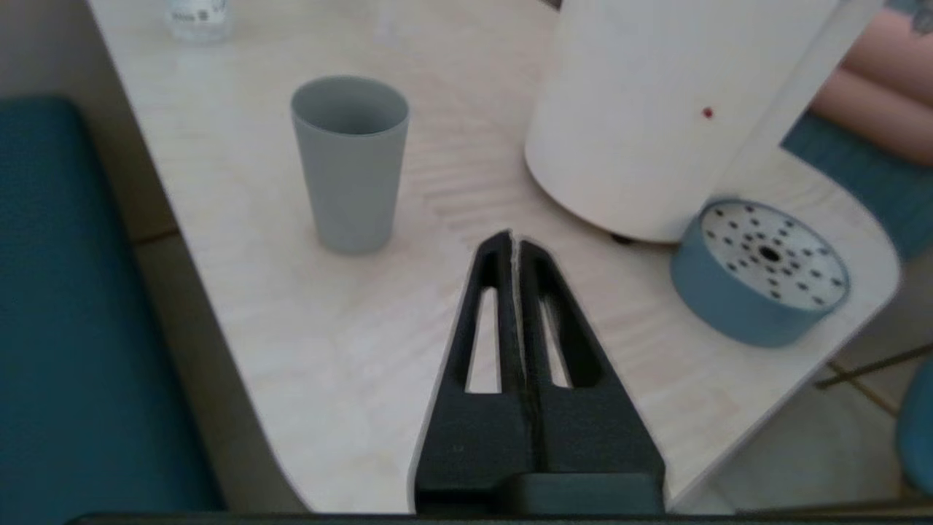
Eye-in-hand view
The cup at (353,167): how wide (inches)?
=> 2.7 in
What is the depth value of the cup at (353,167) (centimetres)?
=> 31.1 cm
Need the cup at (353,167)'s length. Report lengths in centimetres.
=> 12.9 cm
